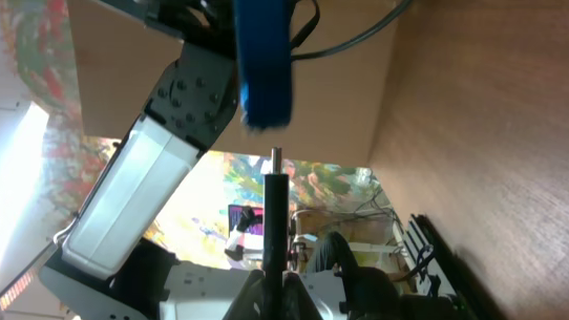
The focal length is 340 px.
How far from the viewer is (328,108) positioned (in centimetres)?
83.7

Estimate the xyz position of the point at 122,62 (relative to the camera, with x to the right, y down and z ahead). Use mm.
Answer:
(-386, -232, 804)

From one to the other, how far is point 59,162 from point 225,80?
2.812 m

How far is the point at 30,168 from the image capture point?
2.455m

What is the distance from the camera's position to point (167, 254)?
38.9 cm

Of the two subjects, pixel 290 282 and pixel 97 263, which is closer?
pixel 290 282

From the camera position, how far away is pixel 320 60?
78.8 centimetres

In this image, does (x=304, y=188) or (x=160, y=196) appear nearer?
(x=160, y=196)

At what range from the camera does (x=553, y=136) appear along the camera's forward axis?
31.8 centimetres

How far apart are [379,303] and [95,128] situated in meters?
0.824

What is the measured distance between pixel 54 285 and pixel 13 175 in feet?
8.039

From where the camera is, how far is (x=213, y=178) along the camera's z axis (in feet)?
7.728

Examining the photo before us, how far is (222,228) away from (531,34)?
237.7 centimetres

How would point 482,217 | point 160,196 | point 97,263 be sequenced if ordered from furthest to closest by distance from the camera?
point 482,217, point 97,263, point 160,196

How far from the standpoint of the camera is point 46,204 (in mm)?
2673

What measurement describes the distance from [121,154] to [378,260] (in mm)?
2253

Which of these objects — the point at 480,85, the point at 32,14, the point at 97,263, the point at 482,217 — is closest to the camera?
the point at 97,263

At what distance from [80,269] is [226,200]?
2126mm

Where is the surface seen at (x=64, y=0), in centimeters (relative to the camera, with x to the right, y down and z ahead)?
(-136.3, -98.8, 208.0)

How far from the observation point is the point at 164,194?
0.299m

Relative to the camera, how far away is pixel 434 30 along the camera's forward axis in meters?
0.584

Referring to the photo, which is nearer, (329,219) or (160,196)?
(160,196)

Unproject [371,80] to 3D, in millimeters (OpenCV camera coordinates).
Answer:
(203, -187, 805)
